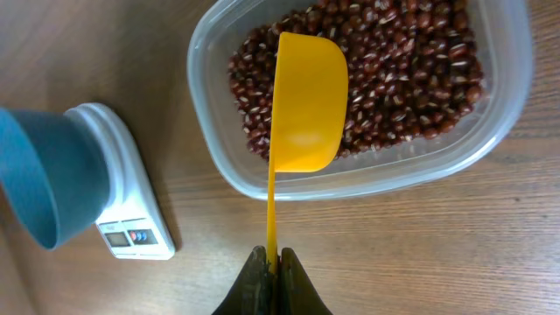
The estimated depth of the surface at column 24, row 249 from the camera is 78.0cm.
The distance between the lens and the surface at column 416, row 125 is 14.9cm.
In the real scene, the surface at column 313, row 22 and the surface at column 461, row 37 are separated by 7.4cm, point to point.
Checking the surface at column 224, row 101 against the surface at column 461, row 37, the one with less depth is the surface at column 461, row 37.
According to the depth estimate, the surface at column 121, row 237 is 40.6cm from the camera.
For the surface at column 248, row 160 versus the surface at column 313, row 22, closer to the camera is the surface at column 313, row 22.
